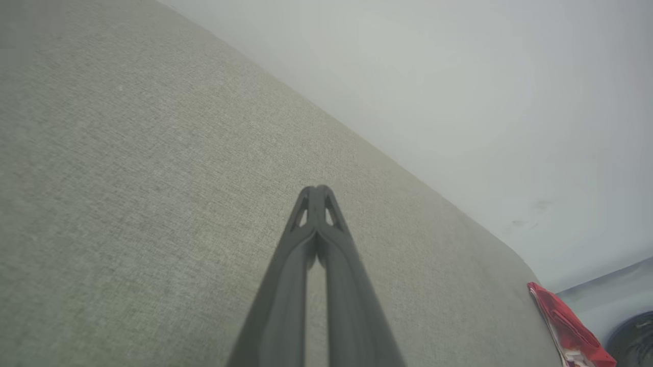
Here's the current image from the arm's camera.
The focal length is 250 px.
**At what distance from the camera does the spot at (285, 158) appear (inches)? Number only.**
11.3

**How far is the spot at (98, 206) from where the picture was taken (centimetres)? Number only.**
15.3

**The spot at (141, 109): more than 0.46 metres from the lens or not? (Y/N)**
N

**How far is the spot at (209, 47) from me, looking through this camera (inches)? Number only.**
14.4

